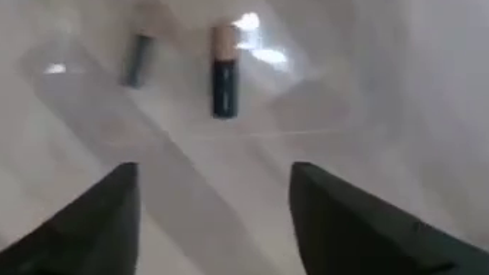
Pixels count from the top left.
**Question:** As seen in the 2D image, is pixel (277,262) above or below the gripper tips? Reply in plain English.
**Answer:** Pixel (277,262) appears below the gripper tips in the 2D image.

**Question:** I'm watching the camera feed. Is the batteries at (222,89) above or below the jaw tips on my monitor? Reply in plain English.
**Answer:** The batteries at (222,89) appears above the jaw tips in the shot.

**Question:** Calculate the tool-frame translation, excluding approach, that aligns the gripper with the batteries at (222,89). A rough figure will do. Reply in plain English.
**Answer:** In the end effector's frame, pointing the fingers straight at the batteries at (222,89) calls for a shift of 1 in right and 1 in down.

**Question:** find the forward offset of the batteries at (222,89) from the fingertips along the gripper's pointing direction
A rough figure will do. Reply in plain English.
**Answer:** The gripper's remaining advance to be level with the batteries at (222,89) is 6 in.

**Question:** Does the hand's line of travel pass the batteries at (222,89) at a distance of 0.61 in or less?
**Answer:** Nope.

